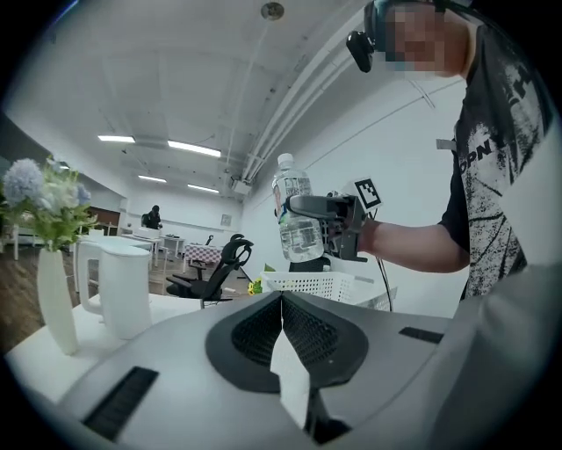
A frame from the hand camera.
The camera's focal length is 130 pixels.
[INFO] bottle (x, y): [297, 220]
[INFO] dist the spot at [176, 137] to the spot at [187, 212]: 11.0 feet.
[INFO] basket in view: Yep.
